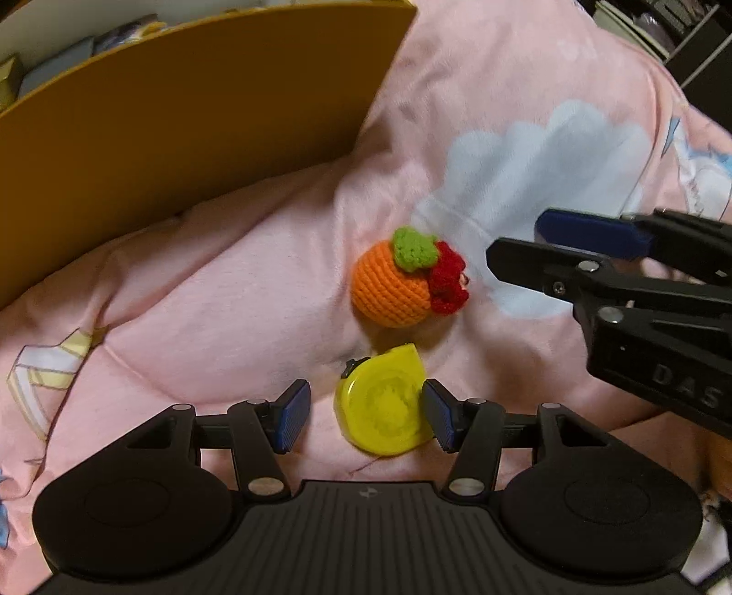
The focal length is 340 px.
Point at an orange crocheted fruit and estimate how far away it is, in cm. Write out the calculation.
Pixel: (392, 296)
Edges: (357, 261), (423, 319)
Size in the image = sqrt((423 - 357)**2 + (319 - 261)**2) = 88 px
Physical size ~ 4.0 cm
Depth = focal length * physical size / size in the image = 340 * 4.0 / 88 = 15.5 cm
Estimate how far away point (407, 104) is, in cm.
17.0
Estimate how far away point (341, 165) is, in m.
0.19
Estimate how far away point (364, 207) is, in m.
0.18
